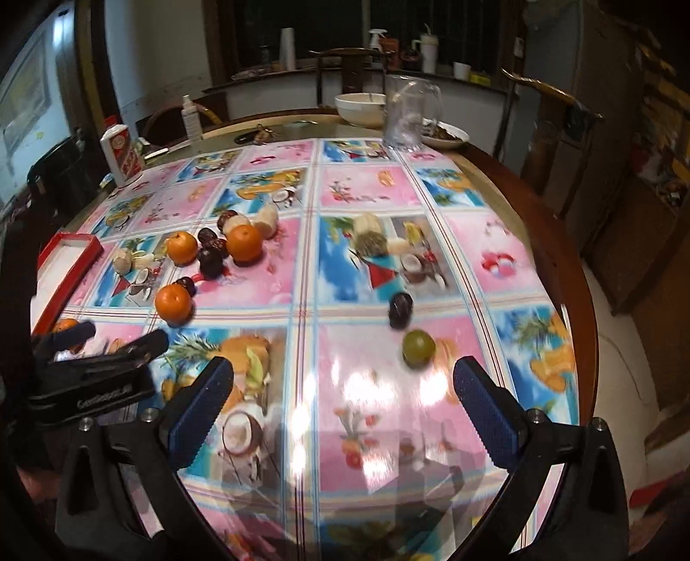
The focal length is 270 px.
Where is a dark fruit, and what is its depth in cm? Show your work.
Position in the image: (401, 302)
Opposite edges: (398, 329), (403, 292)
Size in the image = √((403 − 398)² + (329 − 292)²) = 37 px
Real size ≈ 2.9 cm
Distance = focal length × real size / size in the image = 270 × 2.9 / 37 = 21.2 cm
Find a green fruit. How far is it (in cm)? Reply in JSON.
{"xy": [418, 343], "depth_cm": 17.4}
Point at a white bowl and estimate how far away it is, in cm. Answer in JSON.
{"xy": [362, 110], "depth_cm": 56.6}
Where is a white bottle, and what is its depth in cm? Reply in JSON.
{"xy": [190, 115], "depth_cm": 54.9}
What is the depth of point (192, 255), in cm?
25.1
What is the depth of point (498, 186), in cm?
40.0
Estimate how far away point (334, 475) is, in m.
0.132
